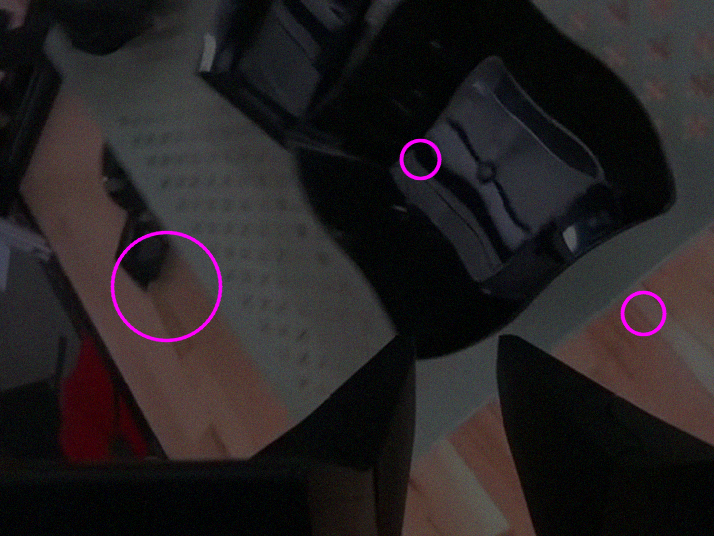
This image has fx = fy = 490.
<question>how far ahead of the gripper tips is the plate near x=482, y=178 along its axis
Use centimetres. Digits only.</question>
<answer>6.3</answer>
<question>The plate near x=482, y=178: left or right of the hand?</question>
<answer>right</answer>
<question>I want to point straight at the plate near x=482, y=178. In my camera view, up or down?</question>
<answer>up</answer>
